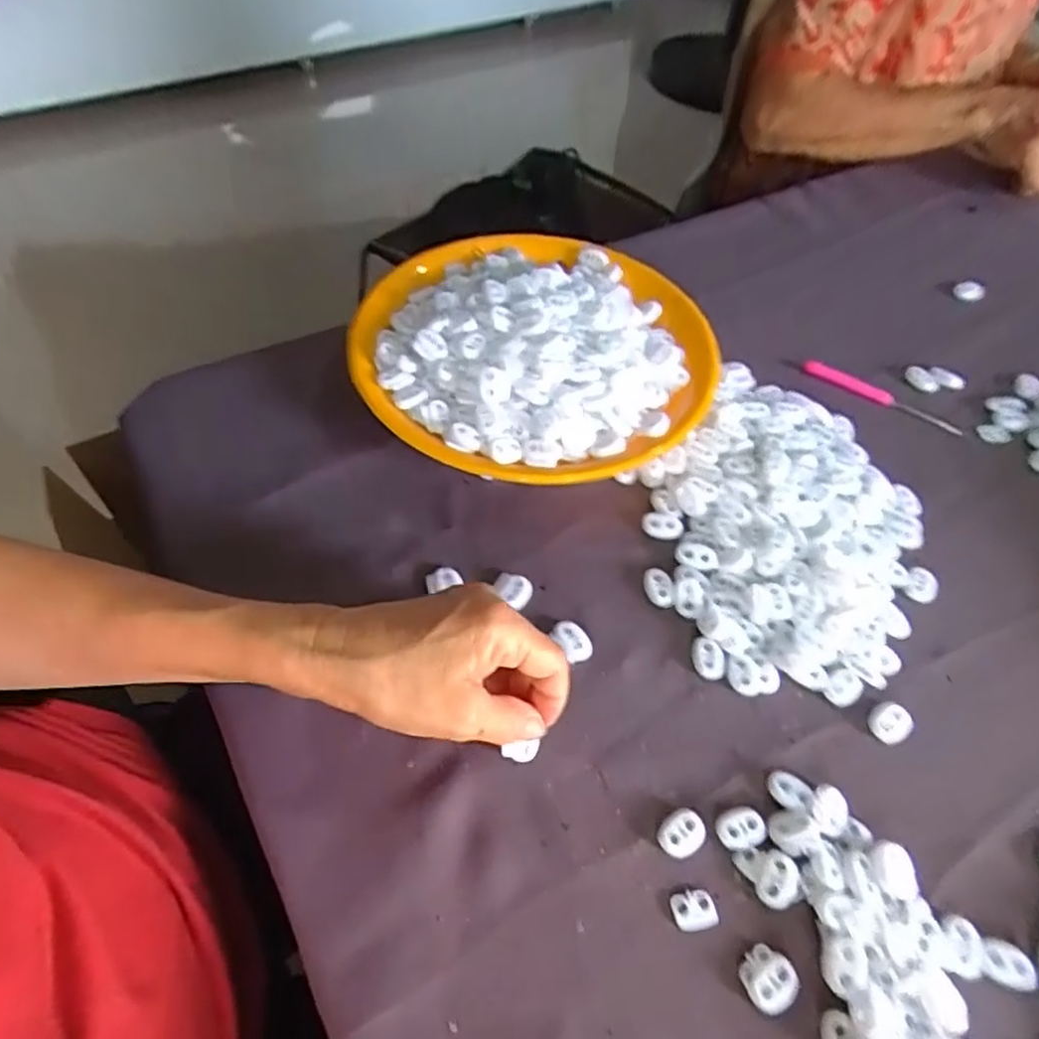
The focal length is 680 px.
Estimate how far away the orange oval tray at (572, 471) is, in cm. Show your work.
Edges: (346, 359), (721, 359)
Actual size ~ 25.5 cm
Size in the image = 721 - 346 = 375 px
Distance from the camera = focal length * actual size / size in the image = 680 * 25.5 / 375 = 46.2 cm
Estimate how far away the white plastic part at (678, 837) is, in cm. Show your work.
Edges: (662, 850), (701, 818)
Actual size ~ 2.4 cm
Size in the image = sqrt((701 - 662)**2 + (850 - 818)**2) = 50 px
Distance from the camera = focal length * actual size / size in the image = 680 * 2.4 / 50 = 32.6 cm
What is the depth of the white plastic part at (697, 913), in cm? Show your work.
Edges: (670, 910), (717, 910)
Actual size ~ 2.1 cm
Size in the image = 717 - 670 = 47 px
Distance from the camera = focal length * actual size / size in the image = 680 * 2.1 / 47 = 30.4 cm
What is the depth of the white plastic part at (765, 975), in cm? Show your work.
Edges: (753, 946), (785, 1011)
Actual size ~ 3.1 cm
Size in the image = sqrt((785 - 753)**2 + (1011 - 946)**2) = 72 px
Distance from the camera = focal length * actual size / size in the image = 680 * 3.1 / 72 = 29.3 cm
